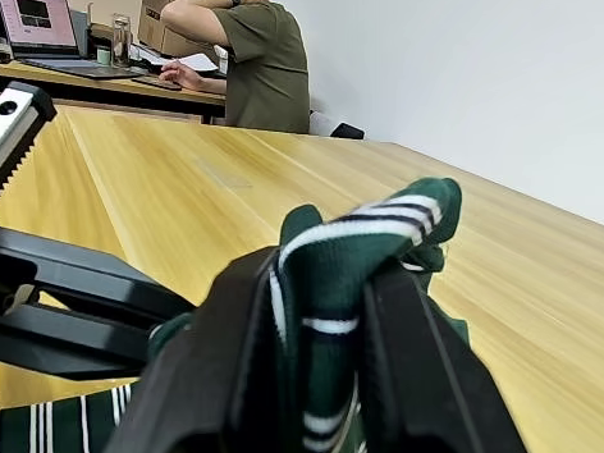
quick check: point column 475, row 114 or point column 106, row 424 closer to cam?
Point column 106, row 424

What's the range from the camera to point column 352, row 124 (m)? A rough figure will do.
Around 1.18m

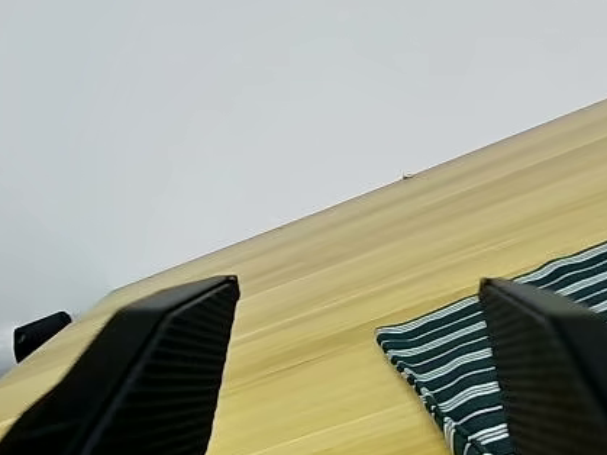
quick check: point column 538, row 322 or point column 423, row 335 closer to cam?
Point column 538, row 322

What's the range from the camera to point column 61, row 252 (m)? A rough figure will do.
Around 0.89m

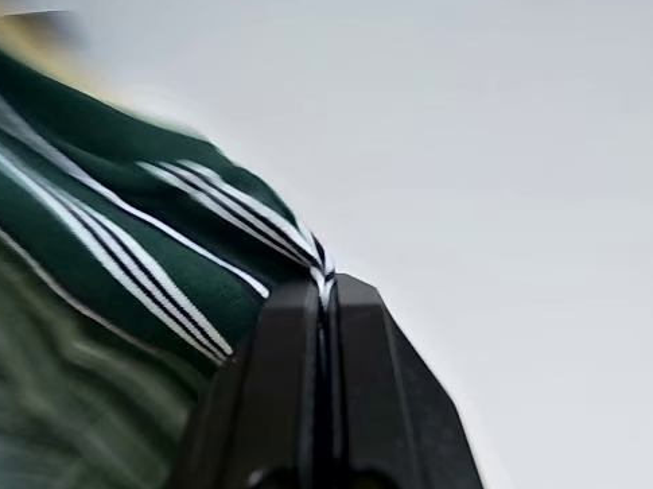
quick check: point column 59, row 412 or point column 178, row 276 closer to cam?
Point column 178, row 276

What's the range from the camera to point column 308, row 282 (m)? A rough figure will do.
Around 0.09m

